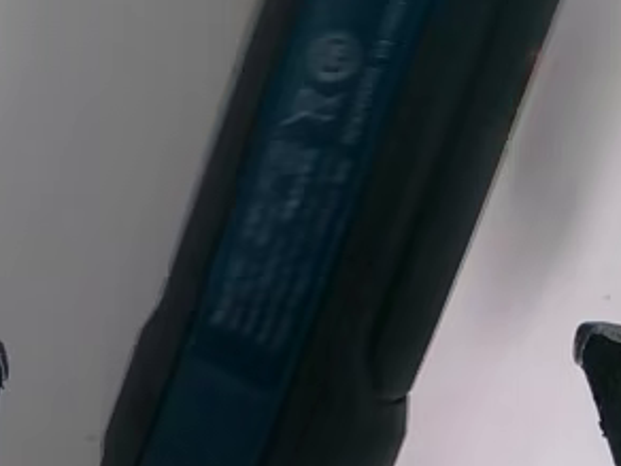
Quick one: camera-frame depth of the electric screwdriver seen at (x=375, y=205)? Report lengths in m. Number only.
0.096
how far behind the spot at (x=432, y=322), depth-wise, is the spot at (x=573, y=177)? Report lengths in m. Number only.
0.023
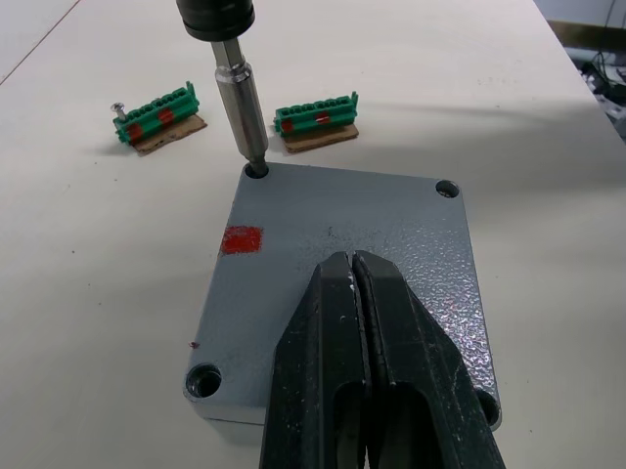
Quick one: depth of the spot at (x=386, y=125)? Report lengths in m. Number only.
0.228
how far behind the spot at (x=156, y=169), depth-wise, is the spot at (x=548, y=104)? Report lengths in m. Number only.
0.047
